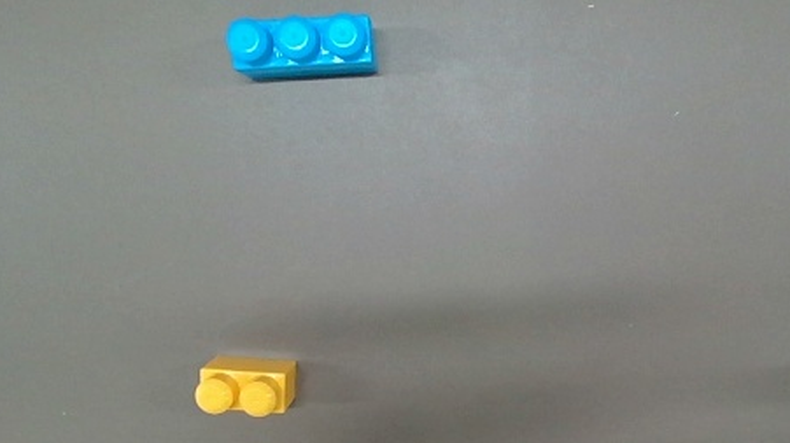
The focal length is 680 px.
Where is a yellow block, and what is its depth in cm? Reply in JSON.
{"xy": [249, 384], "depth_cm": 48.6}
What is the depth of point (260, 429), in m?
0.546
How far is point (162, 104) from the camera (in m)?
0.496
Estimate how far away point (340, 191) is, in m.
0.514
